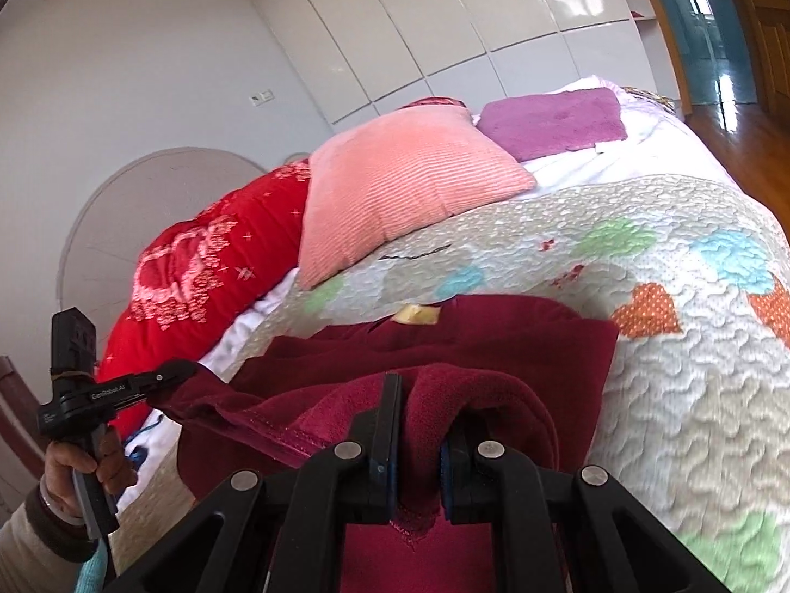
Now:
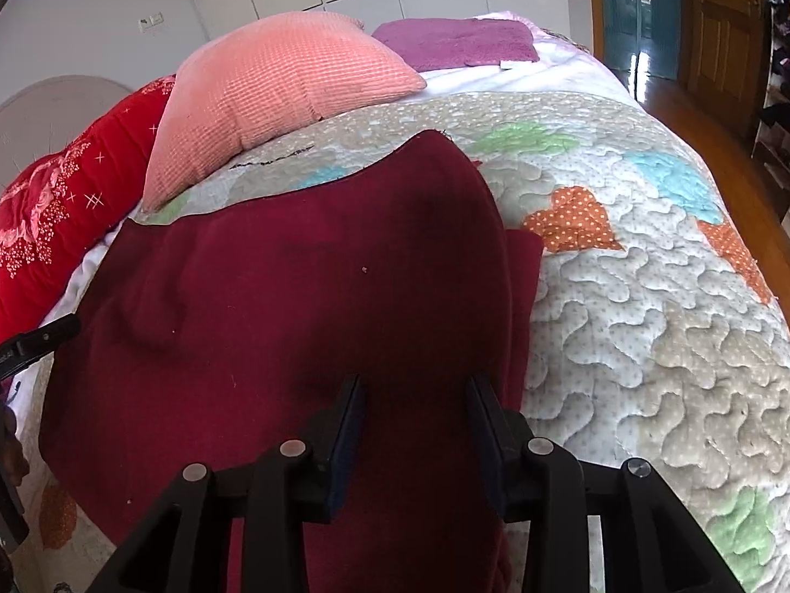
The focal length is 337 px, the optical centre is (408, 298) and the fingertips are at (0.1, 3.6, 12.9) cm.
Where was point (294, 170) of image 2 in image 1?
[438, 267]
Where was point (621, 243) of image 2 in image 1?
[682, 326]
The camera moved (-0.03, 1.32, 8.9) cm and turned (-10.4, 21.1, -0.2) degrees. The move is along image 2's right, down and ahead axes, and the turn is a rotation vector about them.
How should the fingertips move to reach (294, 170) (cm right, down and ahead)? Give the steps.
Match in image 1: (438, 267)
Lens distortion: too large to triangulate
Depth by eye ≈ 30.4 cm
Right of the camera ≈ -11.3 cm
Down from the camera ≈ -12.7 cm
From the fingertips = (right, down, depth) - fingertips = (-11.3, -12.7, 30.4) - (0.1, 3.6, 12.9) = (-11.4, -16.3, 17.5) cm
Is that point where the fingertips would close? no
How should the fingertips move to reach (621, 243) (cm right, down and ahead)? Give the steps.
Match in image 1: (682, 326)
Lens distortion: too large to triangulate
Depth by eye ≈ 16.7 cm
Right of the camera ≈ 12.5 cm
Down from the camera ≈ -3.3 cm
From the fingertips = (right, down, depth) - fingertips = (12.5, -3.3, 16.7) - (0.1, 3.6, 12.9) = (12.4, -6.9, 3.8) cm
Is that point where the fingertips would close? no
